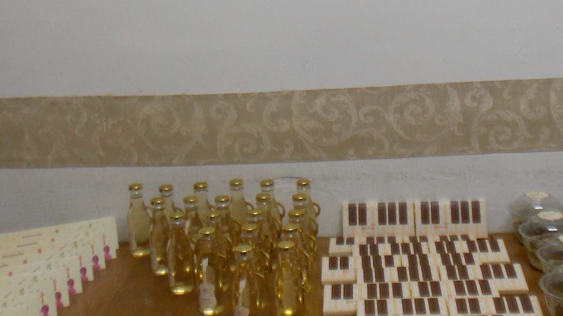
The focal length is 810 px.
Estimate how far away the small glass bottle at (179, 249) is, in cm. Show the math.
Edge pixels: (178, 213), (182, 295)
True span ~ 15.6 cm
Span in pixels = sqrt((182 - 178)**2 + (295 - 213)**2) = 82 px
Distance = focal length * true span / span in pixels = 810 * 15.6 / 82 = 154.1 cm
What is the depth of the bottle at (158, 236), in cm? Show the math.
Edge pixels: (159, 196), (159, 275)
True span ~ 15.9 cm
Span in pixels = 275 - 196 = 79 px
Distance = focal length * true span / span in pixels = 810 * 15.9 / 79 = 163.0 cm
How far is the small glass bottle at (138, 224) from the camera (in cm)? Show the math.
Edge pixels: (138, 182), (138, 257)
True span ~ 16.3 cm
Span in pixels = 257 - 182 = 75 px
Distance = focal length * true span / span in pixels = 810 * 16.3 / 75 = 176.0 cm
